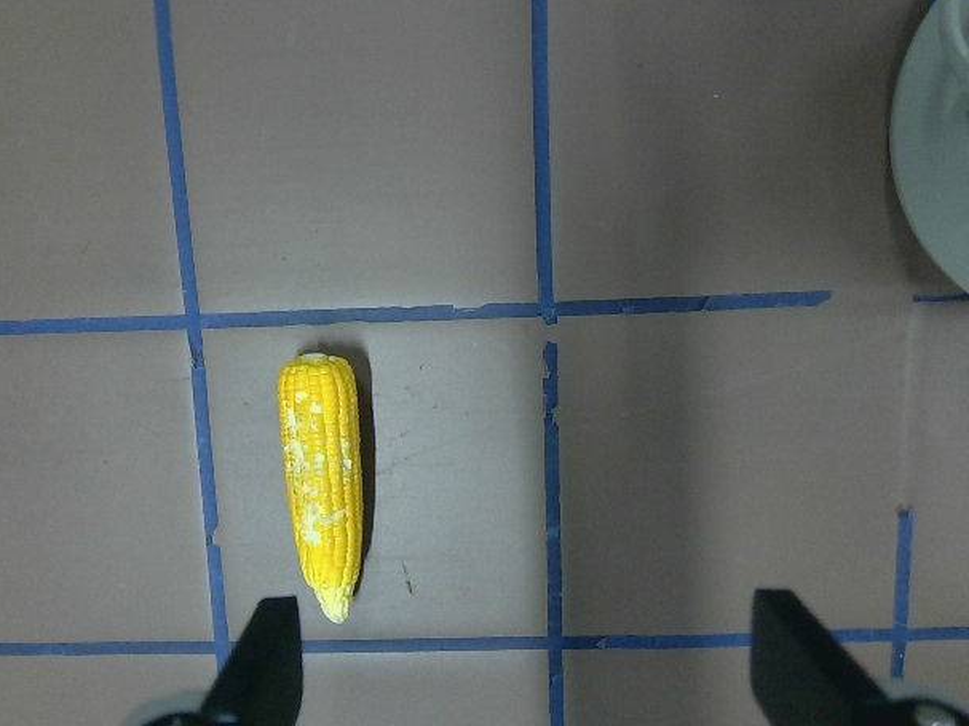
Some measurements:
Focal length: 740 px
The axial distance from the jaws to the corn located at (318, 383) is twenty-nine centimetres.
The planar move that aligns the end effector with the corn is ten centimetres to the left and zero centimetres up.
